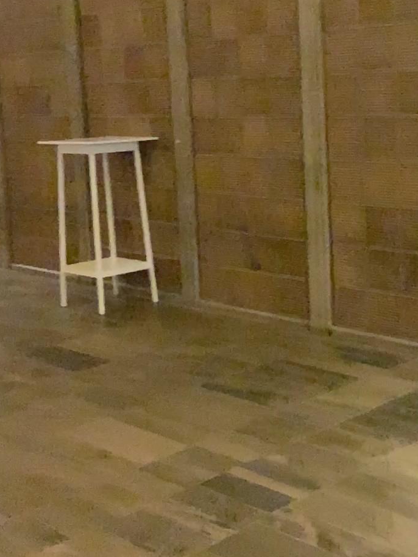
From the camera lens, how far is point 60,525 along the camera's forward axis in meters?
3.54

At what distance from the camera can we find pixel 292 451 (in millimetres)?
4065

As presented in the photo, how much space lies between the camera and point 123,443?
4260 millimetres

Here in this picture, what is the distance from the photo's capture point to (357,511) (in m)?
3.50

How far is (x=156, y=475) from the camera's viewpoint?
12.8 feet
